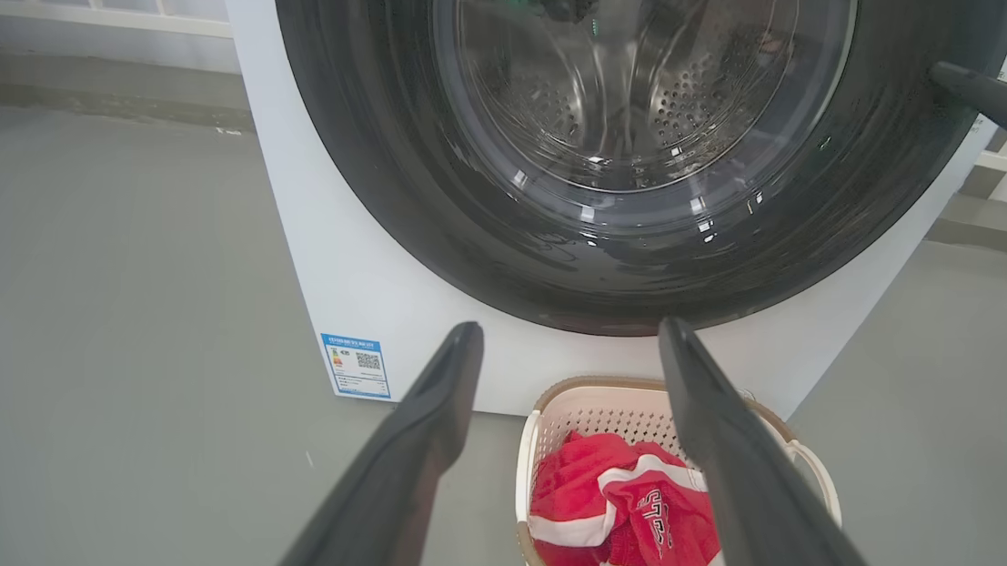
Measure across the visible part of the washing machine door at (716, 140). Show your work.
Actual span ~ 48.9 cm
Edge pixels: (322, 140), (961, 140)
Span in pixels = 961 - 322 = 639 px
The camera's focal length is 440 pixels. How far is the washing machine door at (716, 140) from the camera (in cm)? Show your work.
Distance from the camera = focal length * actual span / span in pixels = 440 * 48.9 / 639 = 33.7 cm
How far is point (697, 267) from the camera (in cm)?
41.9
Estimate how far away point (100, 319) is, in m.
0.569
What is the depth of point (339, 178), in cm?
38.8
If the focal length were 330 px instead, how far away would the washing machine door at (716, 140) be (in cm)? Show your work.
Distance from the camera = focal length * actual span / span in pixels = 330 * 48.9 / 639 = 25.3 cm
